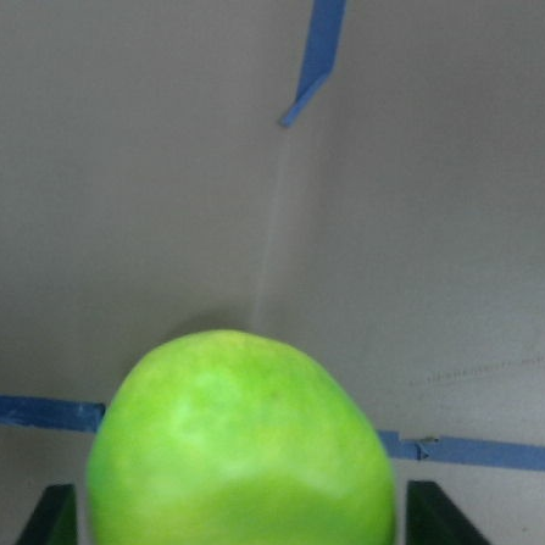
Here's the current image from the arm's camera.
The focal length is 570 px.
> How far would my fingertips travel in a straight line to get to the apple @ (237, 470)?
The apple @ (237, 470) is 1.0 inches away.
